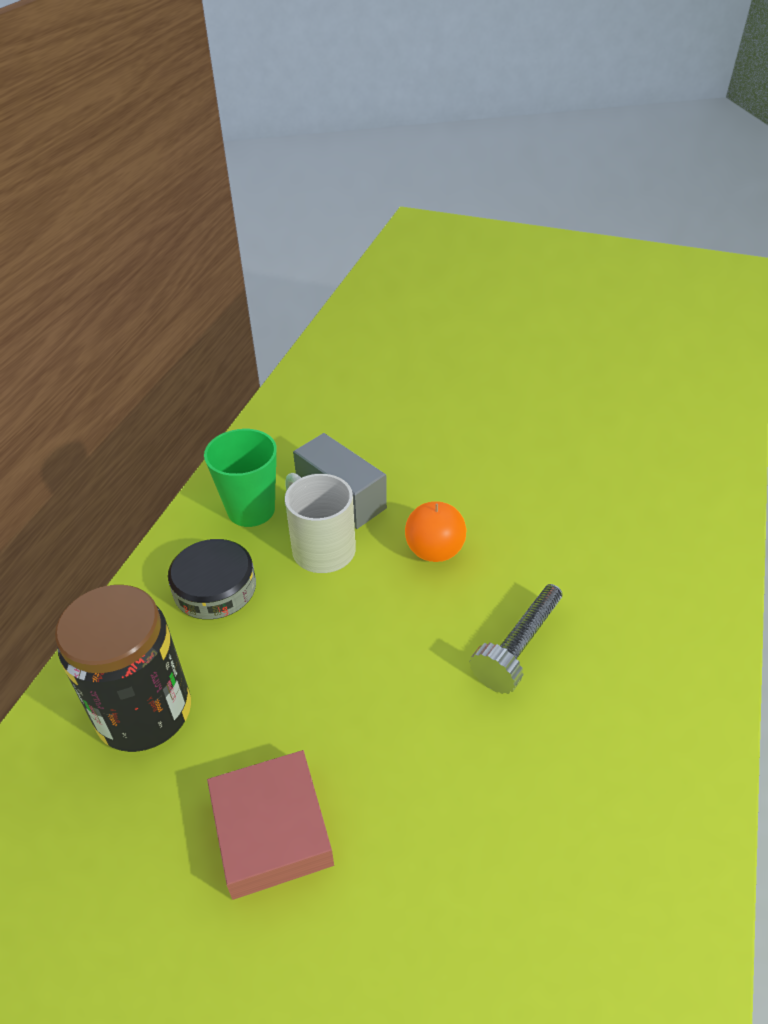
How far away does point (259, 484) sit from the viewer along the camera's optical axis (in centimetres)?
84.8

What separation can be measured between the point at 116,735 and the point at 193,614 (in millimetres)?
152

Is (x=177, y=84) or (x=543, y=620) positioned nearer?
(x=543, y=620)

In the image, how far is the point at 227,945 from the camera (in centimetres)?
59.2

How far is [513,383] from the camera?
42.53 inches

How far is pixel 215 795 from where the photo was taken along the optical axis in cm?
64.2

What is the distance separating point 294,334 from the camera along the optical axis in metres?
2.69

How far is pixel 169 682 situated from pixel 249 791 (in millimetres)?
112

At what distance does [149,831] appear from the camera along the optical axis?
65.3 cm

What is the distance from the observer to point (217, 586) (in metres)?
0.79

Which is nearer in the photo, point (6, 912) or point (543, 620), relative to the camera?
point (6, 912)

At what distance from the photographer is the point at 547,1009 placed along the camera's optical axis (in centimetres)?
56.0

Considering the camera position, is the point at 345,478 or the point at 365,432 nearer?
the point at 345,478

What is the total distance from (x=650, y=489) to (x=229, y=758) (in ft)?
1.82

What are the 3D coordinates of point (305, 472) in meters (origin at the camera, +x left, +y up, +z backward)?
(0.089, 0.045, -0.909)

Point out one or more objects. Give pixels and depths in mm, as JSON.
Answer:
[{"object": "box", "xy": [269, 824], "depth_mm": 624}, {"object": "cup", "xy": [249, 488], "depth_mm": 846}]

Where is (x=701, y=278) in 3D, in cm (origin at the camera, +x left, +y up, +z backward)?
(-50.1, 36.9, -127.1)

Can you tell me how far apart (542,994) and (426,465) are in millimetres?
565
